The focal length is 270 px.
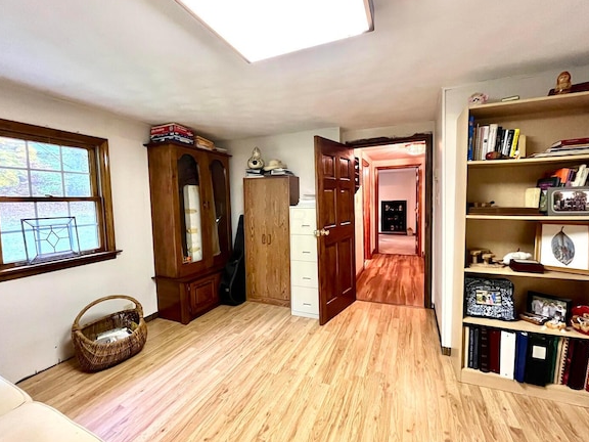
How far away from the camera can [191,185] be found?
3.04 m

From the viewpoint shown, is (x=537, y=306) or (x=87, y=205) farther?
(x=87, y=205)

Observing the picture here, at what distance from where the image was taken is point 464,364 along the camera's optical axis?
1.85m

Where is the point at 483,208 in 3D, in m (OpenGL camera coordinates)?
(1.29, 0.09, -1.80)

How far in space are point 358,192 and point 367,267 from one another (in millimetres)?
1490

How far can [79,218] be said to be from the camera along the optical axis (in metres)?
2.37

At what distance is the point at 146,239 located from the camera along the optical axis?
2.90 metres

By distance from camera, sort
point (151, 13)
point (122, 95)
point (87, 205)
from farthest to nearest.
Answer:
1. point (87, 205)
2. point (122, 95)
3. point (151, 13)

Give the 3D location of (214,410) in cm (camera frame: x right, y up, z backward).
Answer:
(-50, -118, -168)

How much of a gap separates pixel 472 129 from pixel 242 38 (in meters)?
1.54

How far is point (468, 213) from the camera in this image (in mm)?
1839

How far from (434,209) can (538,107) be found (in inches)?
53.2

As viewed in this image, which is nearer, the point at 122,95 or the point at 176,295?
the point at 122,95

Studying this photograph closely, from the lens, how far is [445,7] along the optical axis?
1.14 meters

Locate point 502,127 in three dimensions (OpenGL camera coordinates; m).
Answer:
(1.45, 0.66, -1.83)

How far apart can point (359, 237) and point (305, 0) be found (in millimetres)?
3963

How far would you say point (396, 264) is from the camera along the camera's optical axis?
202 inches

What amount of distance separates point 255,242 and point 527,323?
8.68 ft

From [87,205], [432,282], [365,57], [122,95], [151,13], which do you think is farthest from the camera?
[432,282]

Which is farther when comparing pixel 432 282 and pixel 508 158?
pixel 432 282

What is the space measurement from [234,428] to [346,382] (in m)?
0.80

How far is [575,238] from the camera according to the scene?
162cm

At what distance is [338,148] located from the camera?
2934 millimetres
